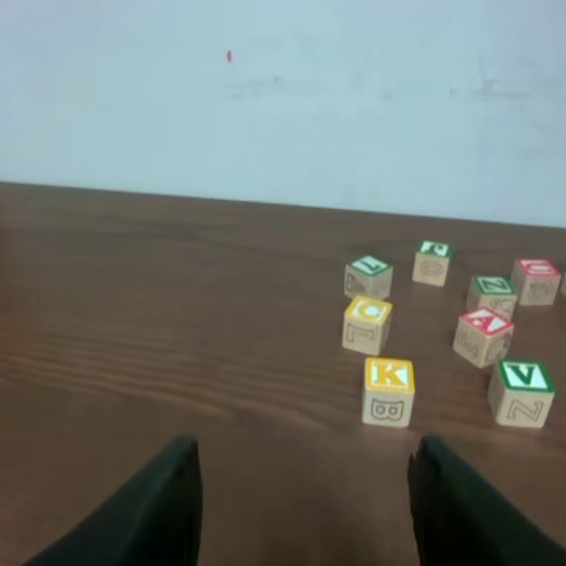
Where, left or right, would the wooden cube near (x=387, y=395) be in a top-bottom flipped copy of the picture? Right
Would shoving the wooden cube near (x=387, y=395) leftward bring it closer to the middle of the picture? Yes
